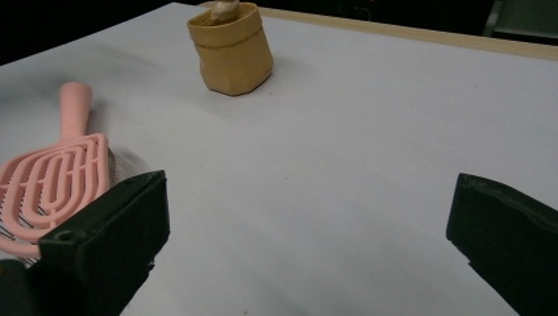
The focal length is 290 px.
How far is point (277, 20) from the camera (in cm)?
47.6
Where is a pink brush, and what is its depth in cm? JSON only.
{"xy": [54, 178], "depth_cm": 20.5}
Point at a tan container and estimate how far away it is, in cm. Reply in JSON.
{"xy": [230, 42], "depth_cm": 27.7}
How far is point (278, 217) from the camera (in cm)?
19.9
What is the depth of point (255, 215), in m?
0.20
